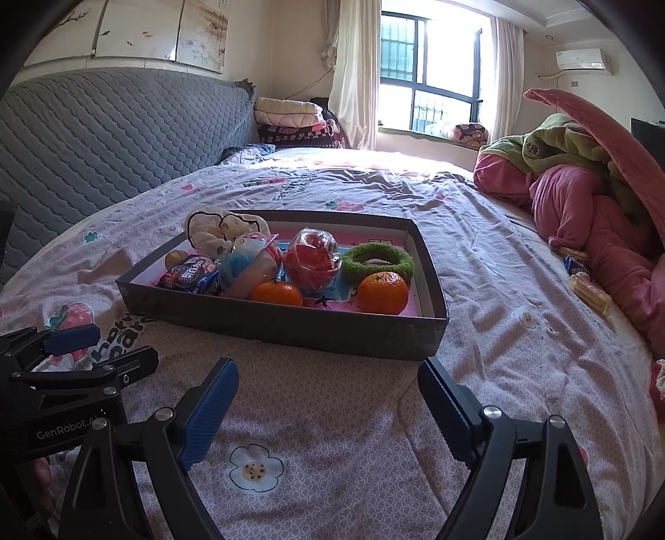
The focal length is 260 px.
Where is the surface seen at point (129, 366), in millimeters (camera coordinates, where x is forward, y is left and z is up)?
(113, 120, -45)

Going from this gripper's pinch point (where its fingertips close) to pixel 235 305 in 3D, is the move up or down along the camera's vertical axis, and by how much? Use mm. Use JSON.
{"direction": "up", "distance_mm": 27}

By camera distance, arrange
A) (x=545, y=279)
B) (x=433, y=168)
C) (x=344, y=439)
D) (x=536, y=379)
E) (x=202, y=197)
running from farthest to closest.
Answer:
(x=433, y=168), (x=202, y=197), (x=545, y=279), (x=536, y=379), (x=344, y=439)

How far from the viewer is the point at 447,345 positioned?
0.18m

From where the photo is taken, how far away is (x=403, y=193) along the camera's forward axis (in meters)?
0.59

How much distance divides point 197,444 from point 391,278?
0.17 meters

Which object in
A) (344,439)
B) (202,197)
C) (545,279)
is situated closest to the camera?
(344,439)

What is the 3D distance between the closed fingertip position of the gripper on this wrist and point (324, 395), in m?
0.03

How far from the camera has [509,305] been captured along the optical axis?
225mm

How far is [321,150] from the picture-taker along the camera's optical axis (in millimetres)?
1360

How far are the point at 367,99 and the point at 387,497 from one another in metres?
2.84

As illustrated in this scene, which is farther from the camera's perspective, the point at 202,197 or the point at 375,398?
the point at 202,197

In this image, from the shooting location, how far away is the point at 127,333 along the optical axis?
167 millimetres

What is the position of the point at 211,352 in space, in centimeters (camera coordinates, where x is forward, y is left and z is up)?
(17.0, 8.7, -4.5)

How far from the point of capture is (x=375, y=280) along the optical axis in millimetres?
190

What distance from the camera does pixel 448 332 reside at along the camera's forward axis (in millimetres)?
193

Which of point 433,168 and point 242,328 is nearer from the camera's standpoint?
point 242,328

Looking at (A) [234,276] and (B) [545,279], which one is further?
(B) [545,279]

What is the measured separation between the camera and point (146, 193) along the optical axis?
24.60 inches

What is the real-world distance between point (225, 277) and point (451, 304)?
20.4 centimetres

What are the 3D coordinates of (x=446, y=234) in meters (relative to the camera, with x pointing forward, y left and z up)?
(0.379, -0.189, 0.092)

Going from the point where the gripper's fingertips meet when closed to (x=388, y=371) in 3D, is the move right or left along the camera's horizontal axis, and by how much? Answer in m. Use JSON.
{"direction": "right", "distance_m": 0.038}

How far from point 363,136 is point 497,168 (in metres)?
1.93

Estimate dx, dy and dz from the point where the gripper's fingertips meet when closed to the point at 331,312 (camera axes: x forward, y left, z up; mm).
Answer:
(31, 0, 23)

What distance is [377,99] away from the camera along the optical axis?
2037 millimetres

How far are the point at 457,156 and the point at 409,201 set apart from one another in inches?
101.44

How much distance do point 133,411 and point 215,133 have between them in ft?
4.69
